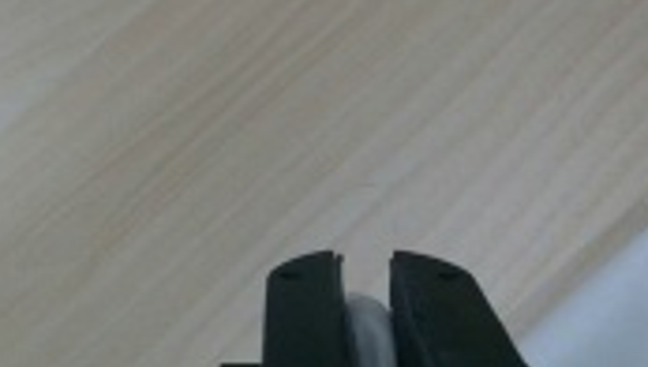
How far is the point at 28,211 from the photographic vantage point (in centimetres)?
27.2

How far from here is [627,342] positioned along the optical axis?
21.9 centimetres

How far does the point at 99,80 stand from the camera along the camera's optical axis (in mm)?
295

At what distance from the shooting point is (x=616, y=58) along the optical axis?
276 millimetres

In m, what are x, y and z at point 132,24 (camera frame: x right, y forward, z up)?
(-0.071, 0.305, 0.058)

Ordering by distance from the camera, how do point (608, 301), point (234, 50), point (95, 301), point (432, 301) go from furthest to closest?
point (234, 50) → point (95, 301) → point (608, 301) → point (432, 301)

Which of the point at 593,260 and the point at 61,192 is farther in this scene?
the point at 61,192

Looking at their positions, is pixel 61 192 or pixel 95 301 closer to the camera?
pixel 95 301

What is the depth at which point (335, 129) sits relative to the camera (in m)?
0.27

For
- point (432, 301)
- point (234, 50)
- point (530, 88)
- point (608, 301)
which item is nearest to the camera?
point (432, 301)

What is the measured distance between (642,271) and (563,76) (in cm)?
7.8

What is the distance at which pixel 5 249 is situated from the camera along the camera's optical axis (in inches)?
10.47

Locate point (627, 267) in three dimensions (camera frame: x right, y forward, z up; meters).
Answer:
(0.083, 0.225, -0.024)

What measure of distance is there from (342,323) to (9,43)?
25.7cm

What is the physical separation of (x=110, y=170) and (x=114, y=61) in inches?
1.79

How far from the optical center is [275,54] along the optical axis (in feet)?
0.96

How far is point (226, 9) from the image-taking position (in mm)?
303

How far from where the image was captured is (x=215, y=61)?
0.29 metres

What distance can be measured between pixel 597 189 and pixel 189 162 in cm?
13.1

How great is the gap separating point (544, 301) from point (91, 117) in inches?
6.49

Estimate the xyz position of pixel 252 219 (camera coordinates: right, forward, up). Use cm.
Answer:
(-2.3, 26.2, -1.2)

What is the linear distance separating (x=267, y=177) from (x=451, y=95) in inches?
2.63
